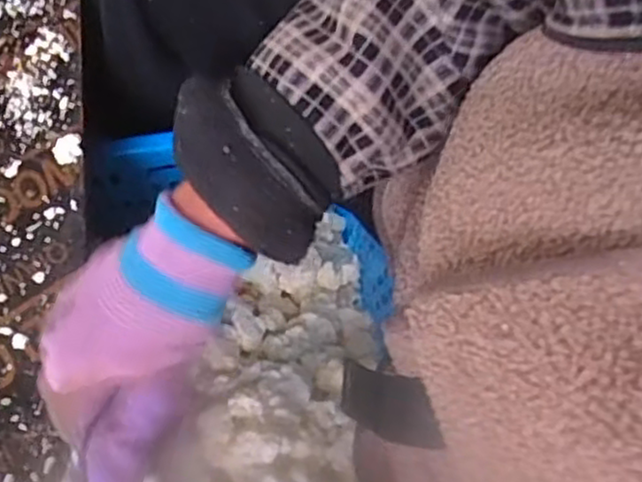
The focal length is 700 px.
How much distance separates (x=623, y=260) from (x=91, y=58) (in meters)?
0.524

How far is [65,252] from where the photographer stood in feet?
1.596

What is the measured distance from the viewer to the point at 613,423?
215 mm

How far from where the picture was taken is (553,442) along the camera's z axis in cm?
23.3

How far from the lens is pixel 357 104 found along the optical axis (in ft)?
1.166

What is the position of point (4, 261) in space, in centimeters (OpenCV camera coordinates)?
(-22.1, 1.2, 48.3)

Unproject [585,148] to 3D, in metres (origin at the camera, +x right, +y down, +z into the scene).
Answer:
(0.088, -0.033, 0.237)

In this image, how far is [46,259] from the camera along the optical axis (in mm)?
485

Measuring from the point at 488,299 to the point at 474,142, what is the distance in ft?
0.233

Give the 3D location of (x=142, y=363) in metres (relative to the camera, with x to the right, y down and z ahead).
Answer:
(-0.086, 0.055, 0.341)

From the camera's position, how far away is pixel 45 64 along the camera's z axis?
526 millimetres

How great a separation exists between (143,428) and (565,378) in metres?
0.211

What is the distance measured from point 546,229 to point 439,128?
0.143 meters

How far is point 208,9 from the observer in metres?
0.438

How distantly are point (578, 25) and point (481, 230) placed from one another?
8.9 cm

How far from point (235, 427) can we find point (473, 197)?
412 mm

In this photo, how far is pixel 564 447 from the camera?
0.753ft

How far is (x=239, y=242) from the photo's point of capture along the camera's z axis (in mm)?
356
